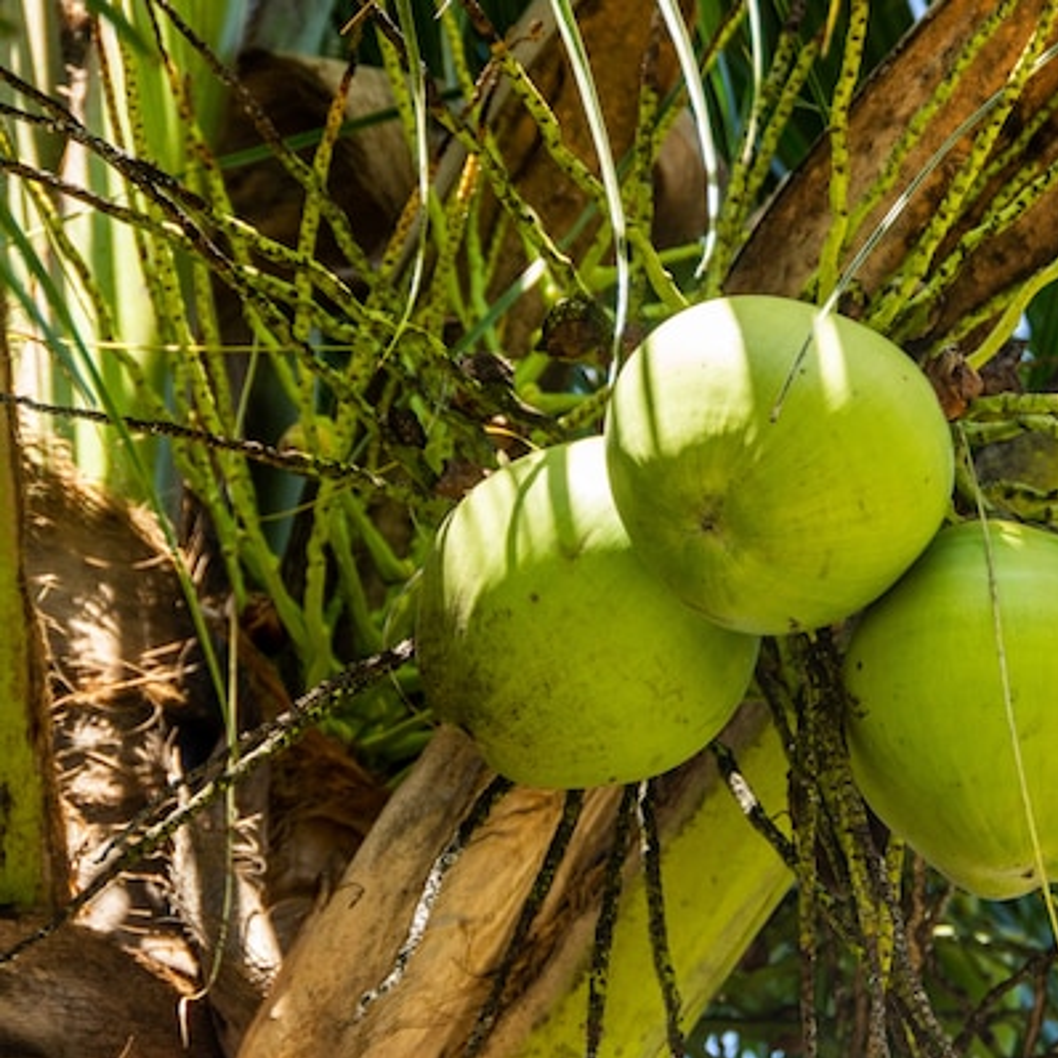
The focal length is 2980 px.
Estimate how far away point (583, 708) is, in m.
1.601
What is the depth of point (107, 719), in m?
2.070
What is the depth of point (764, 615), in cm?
157.5
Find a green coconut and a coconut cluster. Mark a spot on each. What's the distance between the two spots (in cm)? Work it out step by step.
Green coconut: at (1008, 689), depth ≈ 154.4 cm
Coconut cluster: at (790, 546), depth ≈ 153.3 cm
Gap across the image ≈ 13.5 cm
Depth gap = 154.4 − 153.3 = 1.1 cm
Total distance = √(gap across the image² + depth gap²) = √(13.5² + 1.1²) = 13.5 cm
